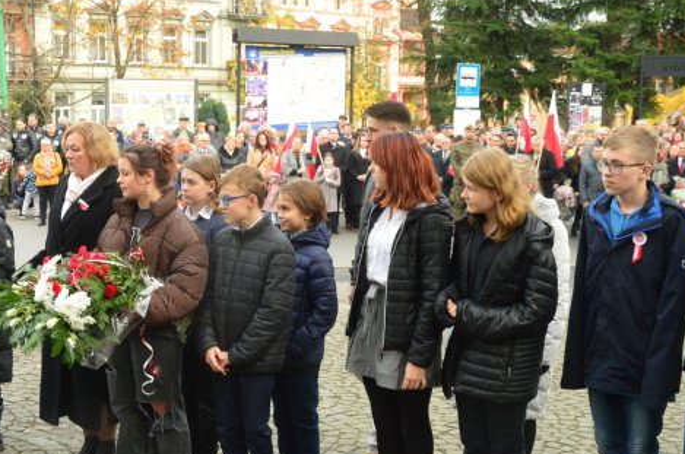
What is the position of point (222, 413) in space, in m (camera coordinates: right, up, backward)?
(-0.59, -0.92, -4.76)

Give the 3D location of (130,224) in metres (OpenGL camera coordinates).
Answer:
(-1.09, 0.01, -4.99)

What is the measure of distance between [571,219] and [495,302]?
14937mm

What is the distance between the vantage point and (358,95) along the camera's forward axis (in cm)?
4941

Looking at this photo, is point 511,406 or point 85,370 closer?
point 511,406

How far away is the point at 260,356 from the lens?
459cm

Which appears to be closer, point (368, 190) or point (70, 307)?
point (70, 307)

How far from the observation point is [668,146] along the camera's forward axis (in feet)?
57.0

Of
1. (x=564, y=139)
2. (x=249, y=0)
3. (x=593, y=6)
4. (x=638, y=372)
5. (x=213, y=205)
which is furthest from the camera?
(x=249, y=0)

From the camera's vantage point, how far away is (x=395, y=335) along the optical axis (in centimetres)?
439

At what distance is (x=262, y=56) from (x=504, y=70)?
456 inches

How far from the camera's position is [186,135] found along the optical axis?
19.8 meters

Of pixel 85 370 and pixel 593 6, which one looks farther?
pixel 593 6

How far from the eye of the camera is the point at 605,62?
29274mm

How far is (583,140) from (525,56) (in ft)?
43.1

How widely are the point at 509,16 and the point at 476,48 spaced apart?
1.86 meters

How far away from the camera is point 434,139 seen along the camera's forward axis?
63.4ft

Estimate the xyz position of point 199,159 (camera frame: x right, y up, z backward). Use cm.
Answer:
(-79, 37, -535)

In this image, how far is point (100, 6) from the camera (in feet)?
114

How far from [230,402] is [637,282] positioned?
200 cm

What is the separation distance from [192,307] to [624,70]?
26828mm

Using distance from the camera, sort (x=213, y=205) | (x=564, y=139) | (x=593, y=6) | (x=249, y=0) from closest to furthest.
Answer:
(x=213, y=205)
(x=564, y=139)
(x=593, y=6)
(x=249, y=0)

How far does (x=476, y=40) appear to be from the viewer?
31108mm
